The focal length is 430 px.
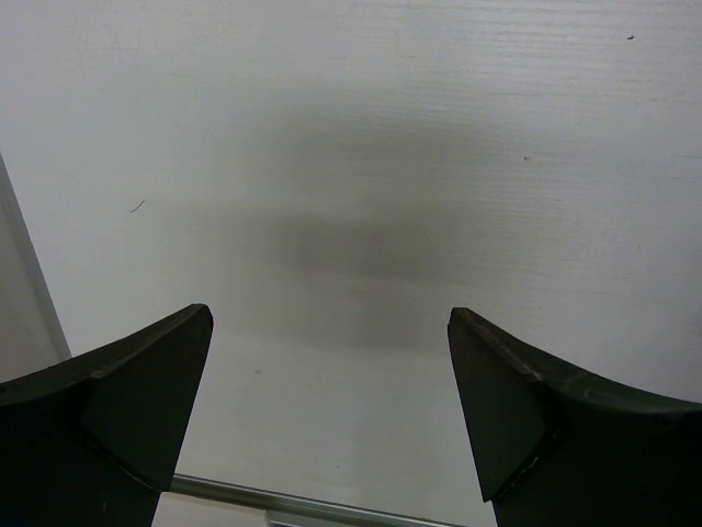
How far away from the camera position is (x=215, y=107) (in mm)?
222

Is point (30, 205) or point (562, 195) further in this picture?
point (30, 205)

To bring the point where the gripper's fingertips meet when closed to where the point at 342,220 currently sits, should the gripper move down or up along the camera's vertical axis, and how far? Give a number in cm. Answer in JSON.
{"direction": "up", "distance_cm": 4.3}

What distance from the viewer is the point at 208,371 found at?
31.3cm

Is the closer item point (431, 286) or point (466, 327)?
point (466, 327)

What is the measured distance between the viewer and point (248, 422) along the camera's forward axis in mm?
331

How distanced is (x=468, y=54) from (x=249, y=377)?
0.243 metres

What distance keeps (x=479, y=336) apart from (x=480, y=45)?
0.457 ft

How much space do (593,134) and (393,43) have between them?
101 millimetres

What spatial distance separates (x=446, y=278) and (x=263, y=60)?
5.85 inches

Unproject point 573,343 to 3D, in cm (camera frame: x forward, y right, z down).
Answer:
(24.9, 13.4, 4.4)

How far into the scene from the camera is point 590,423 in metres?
0.065

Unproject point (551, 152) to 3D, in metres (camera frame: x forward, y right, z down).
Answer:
(0.204, 0.099, -0.055)

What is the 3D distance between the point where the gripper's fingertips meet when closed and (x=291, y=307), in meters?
0.127

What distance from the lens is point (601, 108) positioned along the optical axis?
191 millimetres

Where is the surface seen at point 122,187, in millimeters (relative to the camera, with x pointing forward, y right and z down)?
(255, -131, -48)

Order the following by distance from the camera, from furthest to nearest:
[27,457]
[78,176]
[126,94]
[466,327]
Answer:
[78,176] > [126,94] > [466,327] > [27,457]

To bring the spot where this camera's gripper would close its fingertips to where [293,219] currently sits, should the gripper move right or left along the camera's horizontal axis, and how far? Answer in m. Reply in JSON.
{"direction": "left", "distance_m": 0.023}

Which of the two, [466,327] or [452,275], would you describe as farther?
[452,275]

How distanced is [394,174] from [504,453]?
0.503 feet

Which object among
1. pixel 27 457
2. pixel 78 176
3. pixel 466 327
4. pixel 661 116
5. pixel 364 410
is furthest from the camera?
pixel 364 410

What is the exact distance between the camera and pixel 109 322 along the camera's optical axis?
12.14 inches

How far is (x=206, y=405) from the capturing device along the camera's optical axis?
33.1 centimetres

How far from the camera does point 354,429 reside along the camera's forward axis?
0.314 m

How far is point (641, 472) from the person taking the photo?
0.186 ft

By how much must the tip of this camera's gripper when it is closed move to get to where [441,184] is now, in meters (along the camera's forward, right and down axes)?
(0.071, 0.056, -0.059)

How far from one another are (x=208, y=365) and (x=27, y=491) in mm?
250
